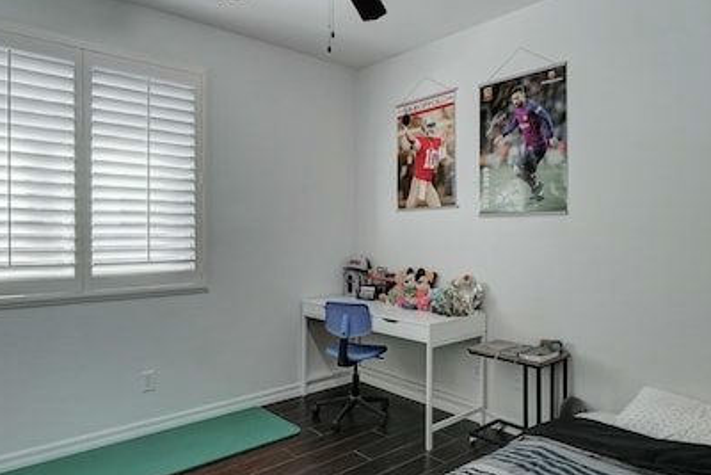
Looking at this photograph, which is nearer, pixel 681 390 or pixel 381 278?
pixel 681 390

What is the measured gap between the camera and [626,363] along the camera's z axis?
2.70 metres

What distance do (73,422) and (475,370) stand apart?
2650 millimetres

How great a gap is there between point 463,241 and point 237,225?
1724 mm

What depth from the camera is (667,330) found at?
8.35ft

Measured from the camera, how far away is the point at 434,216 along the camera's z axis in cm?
376

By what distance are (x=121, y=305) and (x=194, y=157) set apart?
1.13 metres

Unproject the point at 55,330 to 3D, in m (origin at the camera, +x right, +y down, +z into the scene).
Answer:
(-1.79, 0.55, 2.87)

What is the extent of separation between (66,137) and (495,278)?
9.56 feet

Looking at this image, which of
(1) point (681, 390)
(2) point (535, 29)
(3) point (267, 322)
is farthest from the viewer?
(3) point (267, 322)

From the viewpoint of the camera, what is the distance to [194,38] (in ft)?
11.2

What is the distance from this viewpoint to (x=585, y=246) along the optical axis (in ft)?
9.41

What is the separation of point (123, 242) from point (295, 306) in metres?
1.45

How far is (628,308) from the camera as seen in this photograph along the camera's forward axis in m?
2.70

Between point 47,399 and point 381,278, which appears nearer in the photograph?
point 47,399

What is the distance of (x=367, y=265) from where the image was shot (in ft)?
13.9

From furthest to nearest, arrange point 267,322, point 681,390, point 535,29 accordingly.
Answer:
point 267,322
point 535,29
point 681,390

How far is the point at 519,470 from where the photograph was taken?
6.09 ft

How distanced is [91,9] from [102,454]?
275cm

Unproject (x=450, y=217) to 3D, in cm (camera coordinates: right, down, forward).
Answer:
(73, -15, 364)

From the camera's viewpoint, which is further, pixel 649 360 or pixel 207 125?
pixel 207 125

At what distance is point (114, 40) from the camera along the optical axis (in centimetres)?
307

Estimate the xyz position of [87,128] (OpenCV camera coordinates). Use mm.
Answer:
(-1660, -675, 2959)
